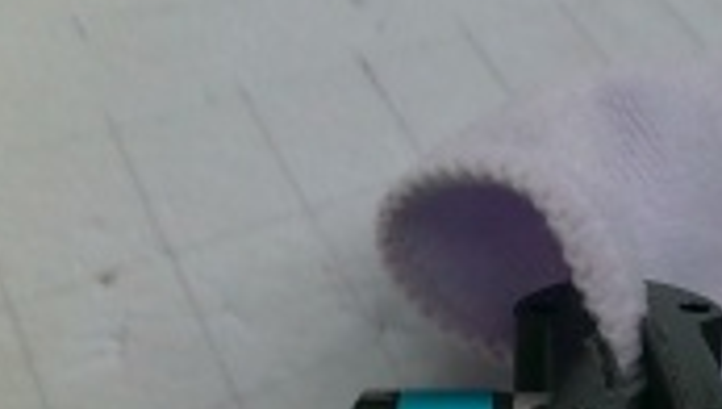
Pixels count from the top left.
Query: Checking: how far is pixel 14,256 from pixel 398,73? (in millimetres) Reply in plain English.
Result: As the crow flies, pixel 14,256 to pixel 398,73 is 63 mm.
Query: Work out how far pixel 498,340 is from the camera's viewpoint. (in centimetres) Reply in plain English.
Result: The camera sees pixel 498,340 at a depth of 9.9 cm.
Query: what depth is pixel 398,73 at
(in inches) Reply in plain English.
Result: From where the picture was taken, pixel 398,73 is about 5.9 in away.
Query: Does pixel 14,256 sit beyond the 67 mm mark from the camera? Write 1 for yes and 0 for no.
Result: 1
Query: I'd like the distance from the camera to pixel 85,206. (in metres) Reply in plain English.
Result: The distance between the lens and pixel 85,206 is 0.131 m.
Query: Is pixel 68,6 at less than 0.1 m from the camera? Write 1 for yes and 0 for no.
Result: 0
